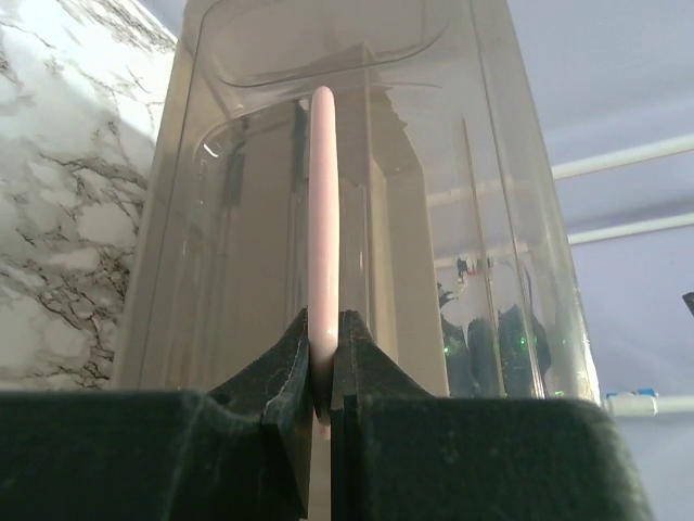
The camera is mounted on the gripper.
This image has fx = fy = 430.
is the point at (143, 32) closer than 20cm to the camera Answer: Nope
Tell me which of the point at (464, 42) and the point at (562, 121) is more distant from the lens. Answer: the point at (562, 121)
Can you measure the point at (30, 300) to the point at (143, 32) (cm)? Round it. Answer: The distance is about 31cm.
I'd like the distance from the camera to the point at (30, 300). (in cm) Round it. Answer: Around 29cm.
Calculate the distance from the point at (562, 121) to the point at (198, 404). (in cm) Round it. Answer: Approximately 76cm.
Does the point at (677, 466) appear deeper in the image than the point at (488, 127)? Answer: Yep
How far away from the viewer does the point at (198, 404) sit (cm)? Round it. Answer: I'd say 3cm.
